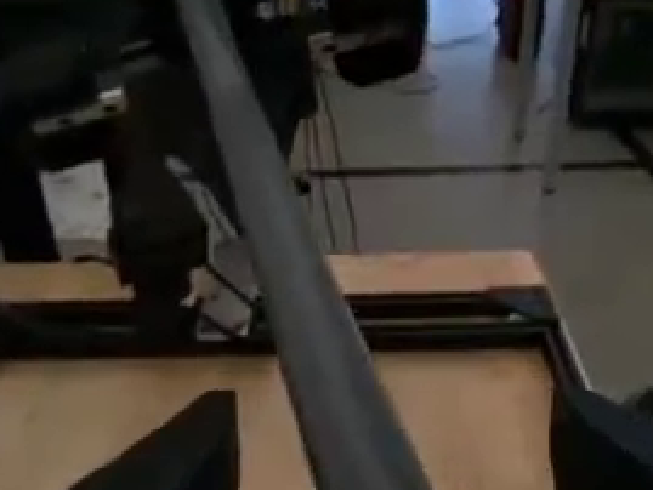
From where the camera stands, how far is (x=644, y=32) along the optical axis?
307.7 cm

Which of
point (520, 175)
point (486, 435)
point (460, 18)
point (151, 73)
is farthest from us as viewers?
point (460, 18)

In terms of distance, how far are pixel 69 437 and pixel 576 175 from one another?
8.301 ft

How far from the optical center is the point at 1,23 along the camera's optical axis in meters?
0.969

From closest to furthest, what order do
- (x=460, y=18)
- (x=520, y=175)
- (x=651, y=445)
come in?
(x=651, y=445) < (x=520, y=175) < (x=460, y=18)

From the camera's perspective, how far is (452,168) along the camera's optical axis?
2.984m

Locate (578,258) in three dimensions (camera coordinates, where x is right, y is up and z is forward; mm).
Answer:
(771, -42, 2386)

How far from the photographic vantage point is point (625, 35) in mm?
3085

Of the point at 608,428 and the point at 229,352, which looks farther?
the point at 229,352

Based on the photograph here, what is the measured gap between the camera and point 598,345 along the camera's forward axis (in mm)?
2016

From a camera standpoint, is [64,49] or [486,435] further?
[486,435]

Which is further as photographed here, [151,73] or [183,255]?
[183,255]

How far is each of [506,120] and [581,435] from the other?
3379 mm

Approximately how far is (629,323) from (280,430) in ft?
5.464

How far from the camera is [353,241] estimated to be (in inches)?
99.22

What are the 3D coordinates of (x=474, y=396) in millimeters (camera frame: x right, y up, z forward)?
(134, -138, 702)

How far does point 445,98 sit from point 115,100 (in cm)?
337.0

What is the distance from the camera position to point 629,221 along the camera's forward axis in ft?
8.470

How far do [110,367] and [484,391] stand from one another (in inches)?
13.95

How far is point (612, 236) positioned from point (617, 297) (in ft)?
1.163

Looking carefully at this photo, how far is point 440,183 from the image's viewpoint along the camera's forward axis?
2869 mm

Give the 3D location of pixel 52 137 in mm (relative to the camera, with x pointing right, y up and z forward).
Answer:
(-123, 48, 353)

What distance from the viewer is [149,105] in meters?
0.333
